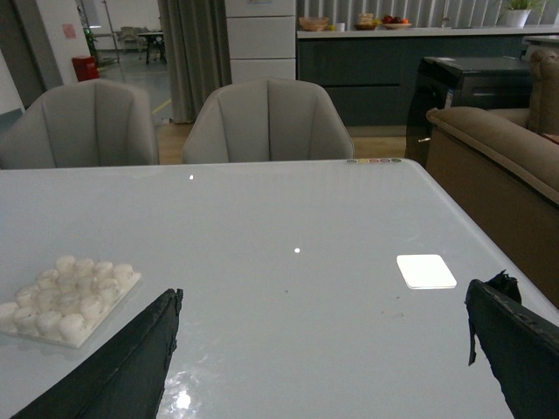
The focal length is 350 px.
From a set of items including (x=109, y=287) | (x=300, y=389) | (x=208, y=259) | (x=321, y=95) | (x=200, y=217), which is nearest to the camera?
(x=300, y=389)

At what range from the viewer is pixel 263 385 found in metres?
0.361

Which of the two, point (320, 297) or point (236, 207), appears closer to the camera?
point (320, 297)

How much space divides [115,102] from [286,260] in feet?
2.551

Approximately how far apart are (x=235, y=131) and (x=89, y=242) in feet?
1.739

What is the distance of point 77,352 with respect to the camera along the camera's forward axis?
390mm

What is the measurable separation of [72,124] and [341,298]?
38.69 inches

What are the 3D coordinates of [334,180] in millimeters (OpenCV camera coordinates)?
(123, -76, 796)

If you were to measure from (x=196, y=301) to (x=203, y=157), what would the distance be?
0.552 m

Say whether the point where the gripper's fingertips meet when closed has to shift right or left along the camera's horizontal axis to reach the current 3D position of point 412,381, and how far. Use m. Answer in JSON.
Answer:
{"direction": "right", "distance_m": 0.131}

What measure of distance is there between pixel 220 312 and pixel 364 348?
18.3cm

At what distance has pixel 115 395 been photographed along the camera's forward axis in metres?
0.068

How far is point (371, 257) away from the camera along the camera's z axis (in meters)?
0.543

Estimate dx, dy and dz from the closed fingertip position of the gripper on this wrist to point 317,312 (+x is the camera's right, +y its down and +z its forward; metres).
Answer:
(0.040, 0.105, 0.347)

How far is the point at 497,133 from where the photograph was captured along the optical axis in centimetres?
125.6

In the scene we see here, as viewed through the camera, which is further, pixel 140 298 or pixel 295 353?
pixel 140 298

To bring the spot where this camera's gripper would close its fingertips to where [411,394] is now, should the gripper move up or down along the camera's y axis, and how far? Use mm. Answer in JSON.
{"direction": "down", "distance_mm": 161}

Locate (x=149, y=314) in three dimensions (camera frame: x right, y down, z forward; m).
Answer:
(-0.032, 0.025, 0.085)

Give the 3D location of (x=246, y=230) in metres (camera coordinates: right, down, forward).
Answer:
(-0.059, 0.029, 0.620)

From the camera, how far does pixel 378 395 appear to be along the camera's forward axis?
0.350 m

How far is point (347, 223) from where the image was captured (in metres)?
0.635

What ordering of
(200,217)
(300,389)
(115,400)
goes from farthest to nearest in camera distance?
1. (200,217)
2. (300,389)
3. (115,400)

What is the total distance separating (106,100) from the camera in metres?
1.010

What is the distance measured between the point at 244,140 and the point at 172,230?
0.459 meters

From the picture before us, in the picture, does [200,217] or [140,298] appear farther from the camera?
[200,217]

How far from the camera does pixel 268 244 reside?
1.906 feet

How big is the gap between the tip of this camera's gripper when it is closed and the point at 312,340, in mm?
337
